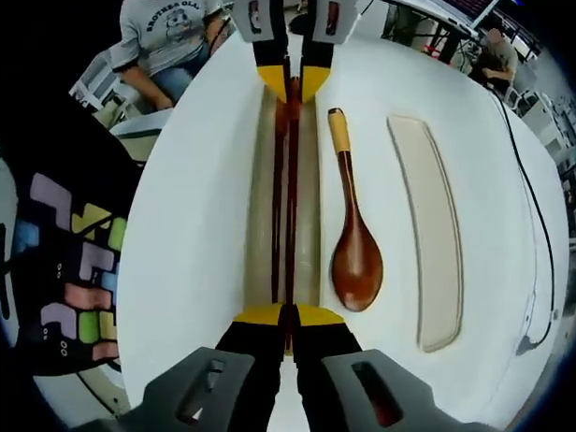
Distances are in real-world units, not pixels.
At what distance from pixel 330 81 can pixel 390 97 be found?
7.4cm

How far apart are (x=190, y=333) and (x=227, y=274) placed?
0.067 meters

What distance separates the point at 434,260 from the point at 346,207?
0.095 meters

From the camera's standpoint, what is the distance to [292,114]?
160 millimetres

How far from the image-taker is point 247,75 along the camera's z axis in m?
0.200

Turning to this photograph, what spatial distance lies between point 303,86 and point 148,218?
0.186 m

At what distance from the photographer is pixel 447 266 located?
0.429ft

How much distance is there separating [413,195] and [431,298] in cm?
9.3

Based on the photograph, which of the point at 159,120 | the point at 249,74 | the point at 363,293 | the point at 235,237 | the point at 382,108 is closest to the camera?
the point at 363,293

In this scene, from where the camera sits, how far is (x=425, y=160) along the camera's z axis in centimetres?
15.7

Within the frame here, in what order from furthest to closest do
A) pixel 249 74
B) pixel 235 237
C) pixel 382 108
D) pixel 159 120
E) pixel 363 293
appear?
pixel 159 120 > pixel 249 74 > pixel 382 108 > pixel 235 237 > pixel 363 293

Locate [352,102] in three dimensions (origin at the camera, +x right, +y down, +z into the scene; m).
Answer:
(0.069, -0.122, 0.178)

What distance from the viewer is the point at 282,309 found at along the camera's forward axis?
9.8 centimetres

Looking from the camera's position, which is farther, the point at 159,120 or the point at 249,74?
the point at 159,120

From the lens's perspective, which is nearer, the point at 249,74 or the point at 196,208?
the point at 196,208

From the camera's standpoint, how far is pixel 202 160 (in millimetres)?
170

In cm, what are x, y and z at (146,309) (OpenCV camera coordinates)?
(-13.7, 9.1, 13.8)

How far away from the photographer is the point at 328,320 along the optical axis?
0.082 m

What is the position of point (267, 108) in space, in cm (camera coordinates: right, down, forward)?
(-2.1, -10.9, 17.8)

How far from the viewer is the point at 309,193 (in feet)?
0.508

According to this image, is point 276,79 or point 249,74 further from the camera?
point 249,74

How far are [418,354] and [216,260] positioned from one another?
0.196 meters

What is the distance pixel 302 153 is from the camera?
0.164m
